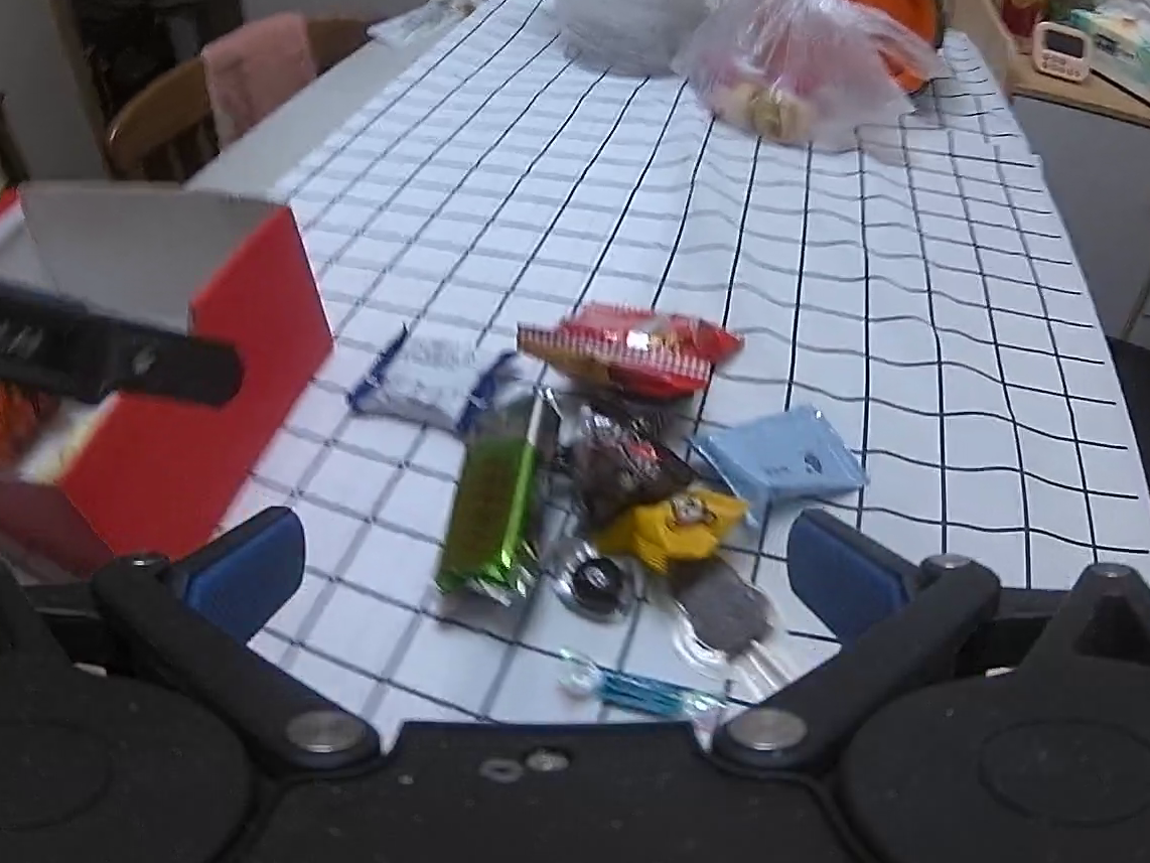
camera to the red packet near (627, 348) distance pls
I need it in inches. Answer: 14.6 in
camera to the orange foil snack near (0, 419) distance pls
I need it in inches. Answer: 14.5 in
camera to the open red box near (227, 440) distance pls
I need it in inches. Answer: 14.2 in
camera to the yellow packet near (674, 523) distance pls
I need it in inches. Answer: 12.4 in
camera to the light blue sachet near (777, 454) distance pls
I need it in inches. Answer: 14.0 in
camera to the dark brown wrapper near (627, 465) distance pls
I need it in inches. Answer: 12.6 in
